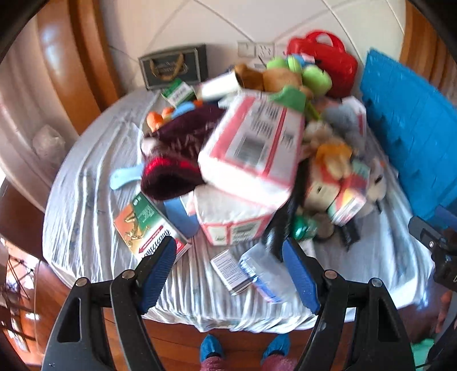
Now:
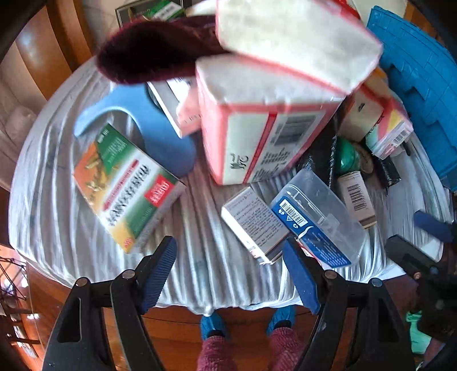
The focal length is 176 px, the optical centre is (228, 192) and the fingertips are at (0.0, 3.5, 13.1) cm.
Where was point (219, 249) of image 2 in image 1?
[208, 283]
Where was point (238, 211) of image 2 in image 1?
[219, 263]
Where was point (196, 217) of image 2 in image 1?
[196, 263]
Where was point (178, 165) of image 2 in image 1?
[188, 230]
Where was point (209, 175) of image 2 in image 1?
[206, 238]
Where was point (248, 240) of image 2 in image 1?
[224, 280]
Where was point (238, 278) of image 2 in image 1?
[217, 300]
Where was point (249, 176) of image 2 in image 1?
[229, 243]
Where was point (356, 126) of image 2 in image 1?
[318, 202]
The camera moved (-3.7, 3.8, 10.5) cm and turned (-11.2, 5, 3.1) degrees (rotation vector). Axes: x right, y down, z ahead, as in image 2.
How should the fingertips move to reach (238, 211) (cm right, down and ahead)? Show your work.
In image 1: (219, 263)
Lens distortion: small
Without the rotation = (219, 263) rotated by (11.2, -5, -3.1) degrees = (207, 227)
Parallax in x = 207 - 238 = -31 px
Pixels from centre = 207 - 228 = -21 px
Depth = (focal length × move right - pixels from centre × move ahead) / parallax = (176 × (-3.7) - (-21) × 10.5) / (-31) = (-651.2 - (-220.5)) / (-31) = -430.7 / (-31) = 13.9 cm
Right of the camera = (x - centre x) × depth / focal length = (238 - 228) × 13.9 / 176 = 0.8 cm
Down from the camera = (y - centre y) × depth / focal length = (211 - 192) × 13.9 / 176 = 1.5 cm
Offset = (right, down, depth) - fingertips = (0.8, 1.5, 13.9) - (0.0, 3.5, 13.1) = (0.8, -2.0, 0.8) cm
Between the fingers? maybe
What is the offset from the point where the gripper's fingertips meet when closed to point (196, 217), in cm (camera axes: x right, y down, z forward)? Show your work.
In image 1: (196, 263)
Lens distortion: too large to triangulate
Depth by eye ≈ 15.9 cm
Right of the camera = (x - centre x) × depth / focal length = (196 - 228) × 15.9 / 176 = -2.9 cm
Down from the camera = (y - centre y) × depth / focal length = (217 - 192) × 15.9 / 176 = 2.3 cm
Offset = (right, down, depth) - fingertips = (-2.9, 2.3, 15.9) - (0.0, 3.5, 13.1) = (-2.9, -1.2, 2.8) cm
Between the fingers? no
